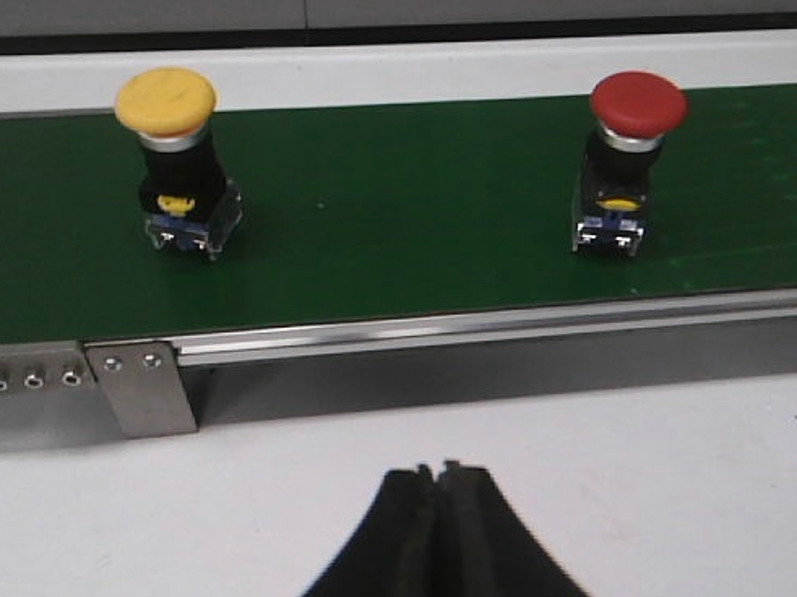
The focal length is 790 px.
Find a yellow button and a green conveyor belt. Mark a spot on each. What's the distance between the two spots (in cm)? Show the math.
Yellow button: pixel (164, 103), depth ≈ 30.7 cm
Green conveyor belt: pixel (392, 211), depth ≈ 37.9 cm
Offset in the image plane ≈ 8.9 cm
Depth offset = 37.9 - 30.7 = 7.2 cm
Total distance = √(offset in the image plane² + depth offset²) = √(8.9² + 7.2²) = 11.4 cm
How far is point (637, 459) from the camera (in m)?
0.379
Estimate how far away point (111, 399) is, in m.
0.349
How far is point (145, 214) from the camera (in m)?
0.339
